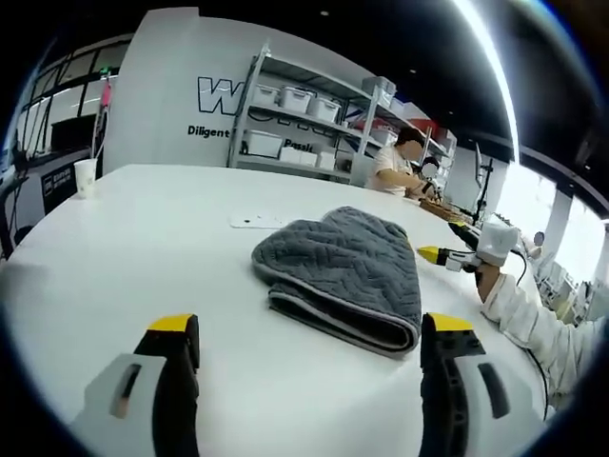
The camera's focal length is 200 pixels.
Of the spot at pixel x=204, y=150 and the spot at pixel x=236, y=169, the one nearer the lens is the spot at pixel x=236, y=169.
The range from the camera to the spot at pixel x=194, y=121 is 6.1 ft.
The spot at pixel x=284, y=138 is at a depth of 8.2 ft.
